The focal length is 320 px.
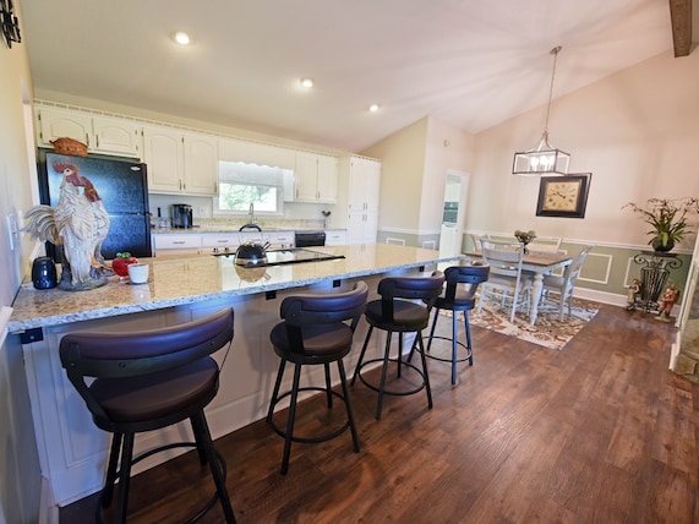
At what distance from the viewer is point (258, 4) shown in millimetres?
2510

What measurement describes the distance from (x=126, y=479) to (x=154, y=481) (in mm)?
608

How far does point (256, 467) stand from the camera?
158cm

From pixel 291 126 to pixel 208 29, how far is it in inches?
75.5

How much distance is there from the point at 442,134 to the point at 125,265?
16.5ft

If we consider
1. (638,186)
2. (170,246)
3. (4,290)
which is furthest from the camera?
(638,186)

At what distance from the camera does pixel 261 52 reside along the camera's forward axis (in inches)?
119

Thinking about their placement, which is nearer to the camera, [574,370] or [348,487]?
[348,487]

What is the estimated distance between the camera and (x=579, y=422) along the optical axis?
205cm

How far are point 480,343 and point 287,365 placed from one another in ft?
6.80

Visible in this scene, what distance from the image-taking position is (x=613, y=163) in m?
4.61

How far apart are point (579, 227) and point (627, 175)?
87cm

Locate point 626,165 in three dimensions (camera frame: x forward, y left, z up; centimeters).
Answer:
(453, -383, 133)

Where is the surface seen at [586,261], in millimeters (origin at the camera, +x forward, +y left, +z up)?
(4915, -3582, 10)

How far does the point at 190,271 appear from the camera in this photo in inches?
66.0

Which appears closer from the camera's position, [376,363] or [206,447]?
[206,447]

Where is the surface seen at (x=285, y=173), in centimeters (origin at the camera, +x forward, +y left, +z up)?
(492, 99, 137)

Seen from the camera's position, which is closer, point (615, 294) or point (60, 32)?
point (60, 32)

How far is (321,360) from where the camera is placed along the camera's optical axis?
4.90 ft

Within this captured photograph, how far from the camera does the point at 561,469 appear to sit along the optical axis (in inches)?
65.7

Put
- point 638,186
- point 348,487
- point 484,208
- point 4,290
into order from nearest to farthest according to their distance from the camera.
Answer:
point 4,290, point 348,487, point 638,186, point 484,208

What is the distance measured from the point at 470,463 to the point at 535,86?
16.3ft

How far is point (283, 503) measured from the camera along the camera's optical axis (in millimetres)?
1394
